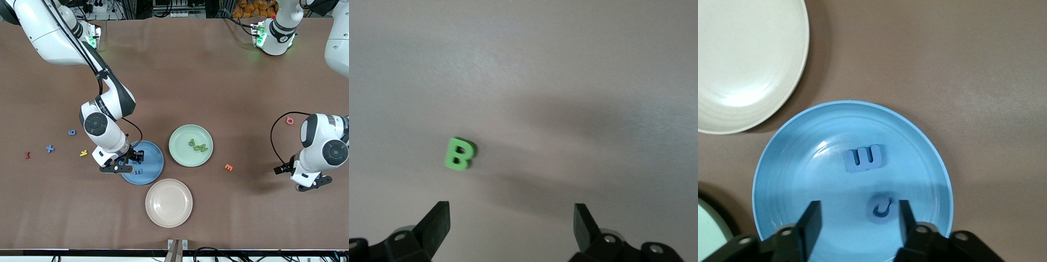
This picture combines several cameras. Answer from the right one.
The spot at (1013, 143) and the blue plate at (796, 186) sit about 226mm from each other.
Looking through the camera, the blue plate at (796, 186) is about 226mm away.
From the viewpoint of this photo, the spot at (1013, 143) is 204mm away.
